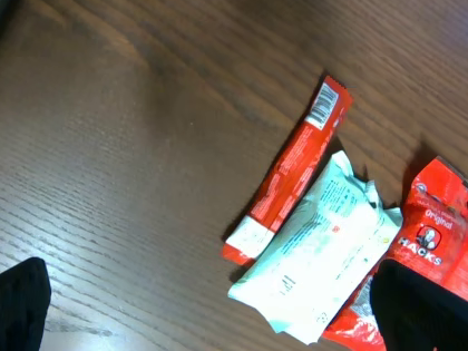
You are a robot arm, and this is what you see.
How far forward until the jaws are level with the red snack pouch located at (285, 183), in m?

0.160 m ahead.

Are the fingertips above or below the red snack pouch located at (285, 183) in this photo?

In the photo, the fingertips are below the red snack pouch located at (285, 183).

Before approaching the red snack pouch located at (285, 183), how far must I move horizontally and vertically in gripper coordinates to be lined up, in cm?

It's 5.8 cm to the right and 6.7 cm down in the gripper's frame.

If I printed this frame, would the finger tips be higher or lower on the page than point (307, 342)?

In the frame, the finger tips appear higher than point (307, 342).

